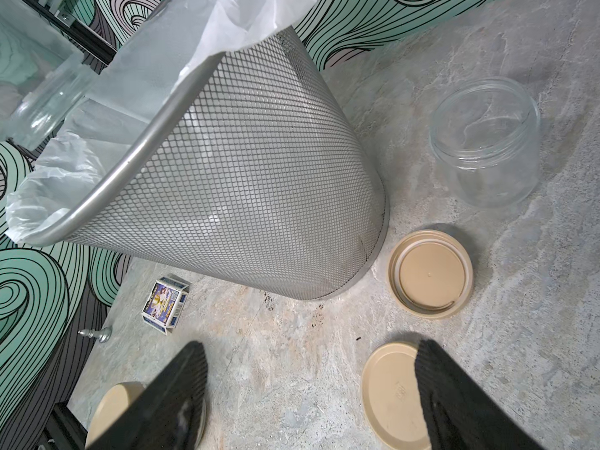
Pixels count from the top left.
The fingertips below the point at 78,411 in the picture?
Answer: no
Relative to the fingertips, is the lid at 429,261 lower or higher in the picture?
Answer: higher
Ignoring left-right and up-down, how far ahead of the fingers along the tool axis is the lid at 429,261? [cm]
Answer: approximately 17.9 centimetres
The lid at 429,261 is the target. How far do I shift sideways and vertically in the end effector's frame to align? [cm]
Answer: 12.9 centimetres to the right, 10.6 centimetres down
